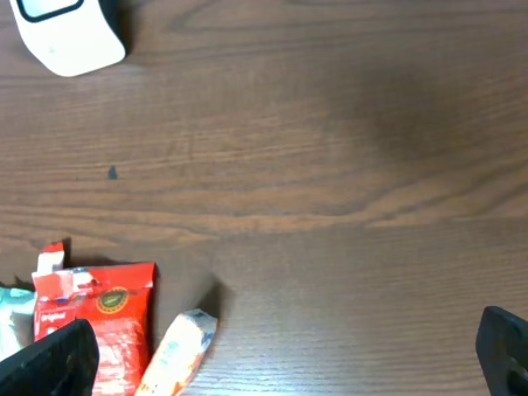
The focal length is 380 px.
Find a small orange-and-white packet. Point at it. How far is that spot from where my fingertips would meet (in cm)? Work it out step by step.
Where the fingertips would meet: at (277, 347), depth ≈ 9.5 cm
Small orange-and-white packet: at (186, 340), depth ≈ 30.3 cm
Forward = object depth - fingertip depth = 30.3 - 9.5 = 20.8 cm
Right of the fingertips ≈ -7.3 cm
Down from the fingertips ≈ 7.1 cm
Distance = √(forward² + right² + down²) = √(20.8² + (-7.3)² + 7.1²) = 23.2 cm
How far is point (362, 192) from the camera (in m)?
0.354
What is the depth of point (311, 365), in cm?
33.2
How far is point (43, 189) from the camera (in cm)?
40.8
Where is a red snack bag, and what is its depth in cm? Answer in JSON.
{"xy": [96, 293], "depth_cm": 35.3}
